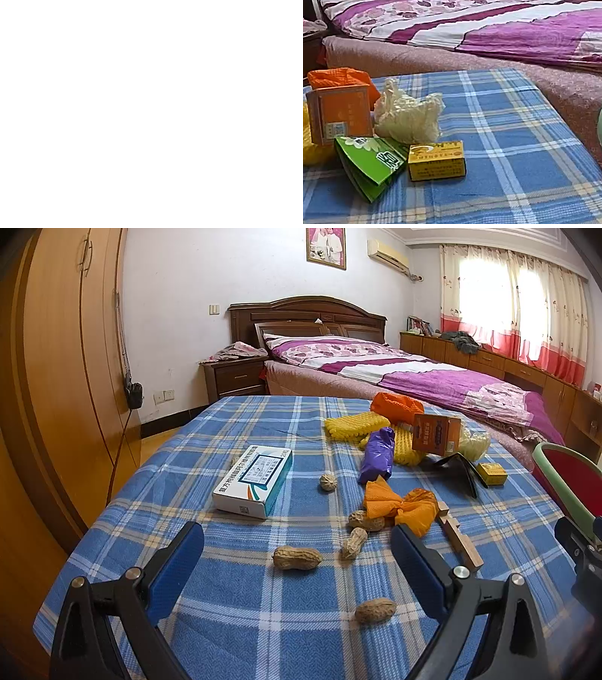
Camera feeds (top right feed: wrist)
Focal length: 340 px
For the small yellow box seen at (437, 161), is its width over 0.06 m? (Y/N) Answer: N
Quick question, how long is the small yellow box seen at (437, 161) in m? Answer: close to 0.041 m
